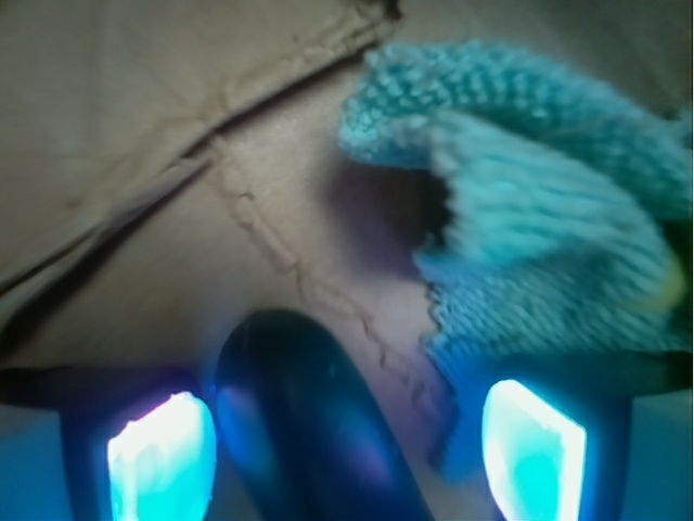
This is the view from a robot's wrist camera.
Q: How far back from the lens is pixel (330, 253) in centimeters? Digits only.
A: 6.8
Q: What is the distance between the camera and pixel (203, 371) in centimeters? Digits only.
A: 6.5
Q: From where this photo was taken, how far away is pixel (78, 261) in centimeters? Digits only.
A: 6.0
